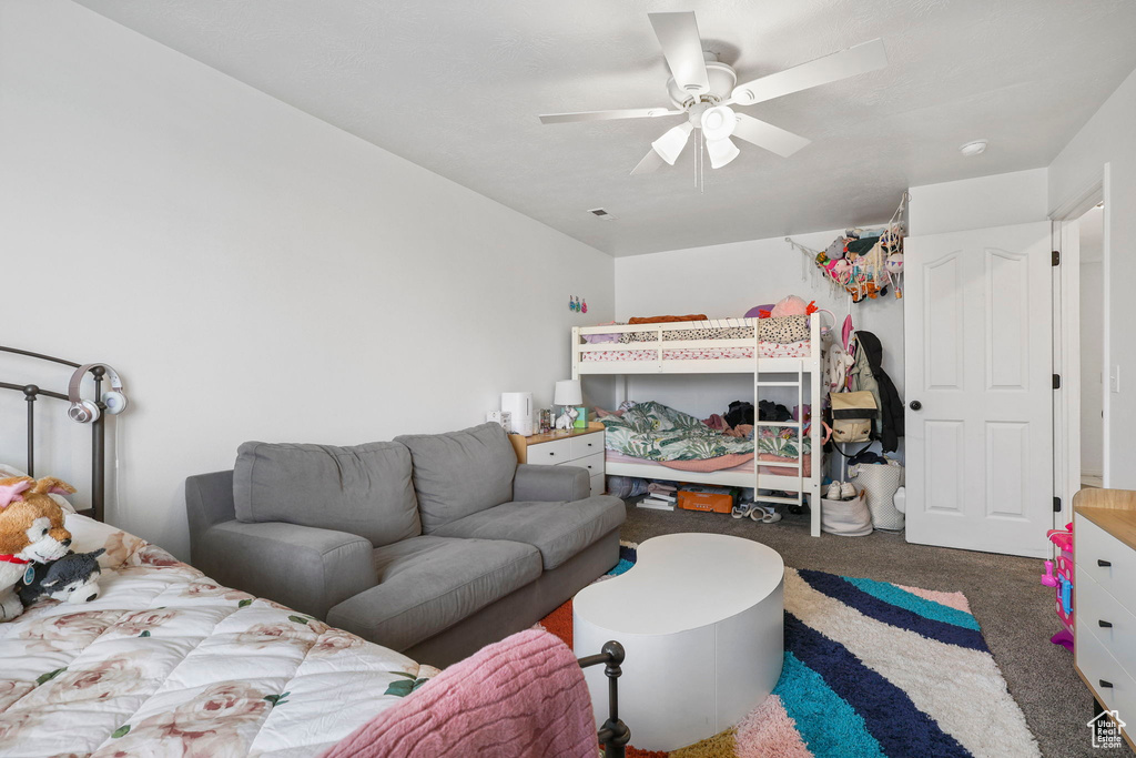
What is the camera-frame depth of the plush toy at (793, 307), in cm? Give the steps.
Opposite edges: (770, 312), (817, 308)
Physical size across the line of sight ≈ 35.2 cm
Size in the image = sqrt((817 - 770)^2 + (312 - 308)^2) = 47 px
Focal length ≈ 550 px
Depth = focal length * physical size / size in the image = 550 * 35.2 / 47 = 411.9 cm
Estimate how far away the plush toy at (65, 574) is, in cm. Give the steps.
Opposite edges: (15, 586), (100, 574)
Physical size across the line of sight ≈ 19.2 cm
Size in the image = sqrt((100 - 15)^2 + (586 - 574)^2) = 86 px
Depth = focal length * physical size / size in the image = 550 * 19.2 / 86 = 122.8 cm
